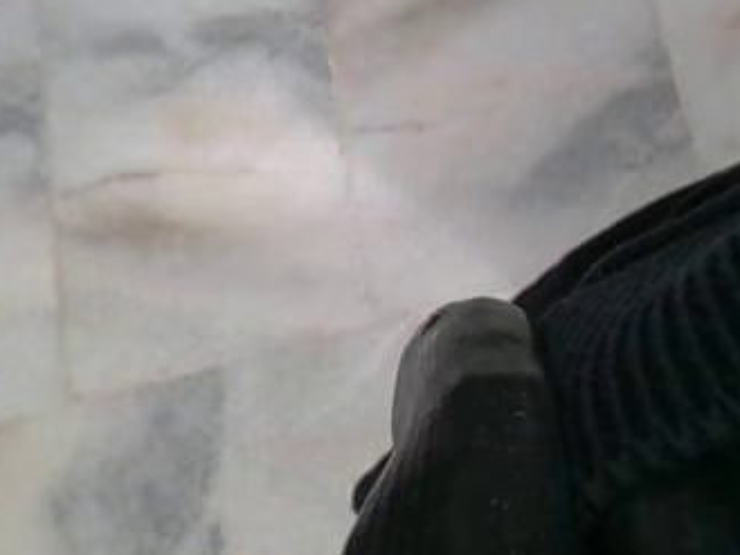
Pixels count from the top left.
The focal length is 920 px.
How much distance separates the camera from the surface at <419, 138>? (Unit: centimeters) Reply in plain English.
The surface at <419, 138> has a depth from the camera of 82.9 centimeters.
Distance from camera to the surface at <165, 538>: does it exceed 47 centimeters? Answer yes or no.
yes
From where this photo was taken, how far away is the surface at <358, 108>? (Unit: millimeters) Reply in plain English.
The z-distance from the camera to the surface at <358, 108> is 844 millimeters.
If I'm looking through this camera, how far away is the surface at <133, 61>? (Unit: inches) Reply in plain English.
The camera sees the surface at <133, 61> at a depth of 35.0 inches.
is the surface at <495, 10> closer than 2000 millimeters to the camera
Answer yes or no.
yes
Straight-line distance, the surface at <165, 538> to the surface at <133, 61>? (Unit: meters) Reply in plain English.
The actual distance between the surface at <165, 538> and the surface at <133, 61> is close to 0.441 meters.
